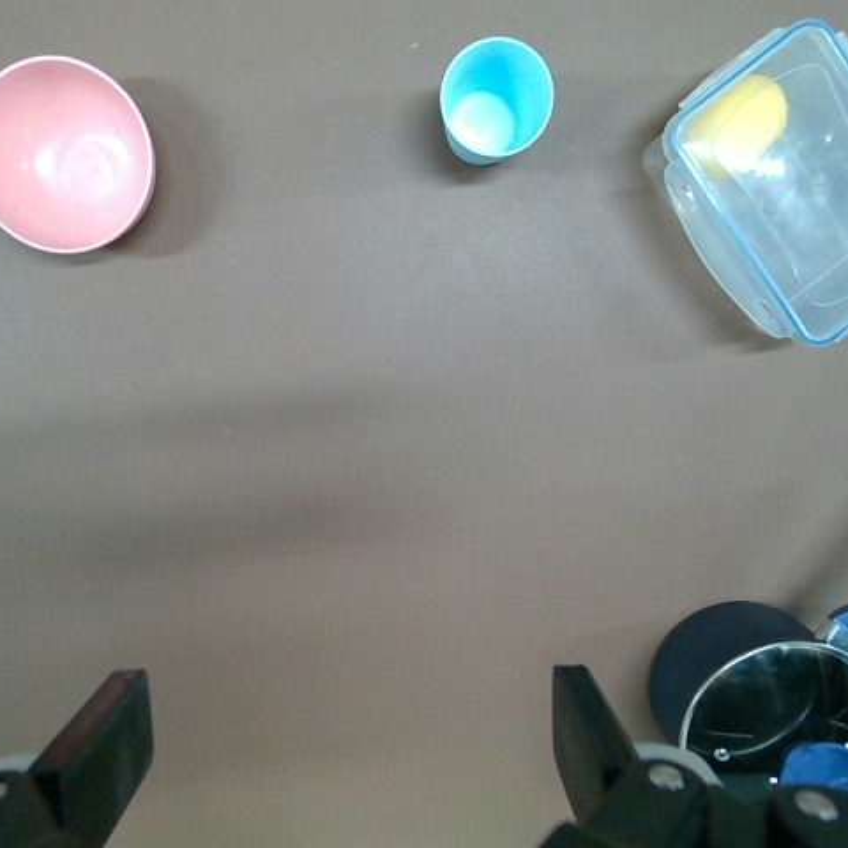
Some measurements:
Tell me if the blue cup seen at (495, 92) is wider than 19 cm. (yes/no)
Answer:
no
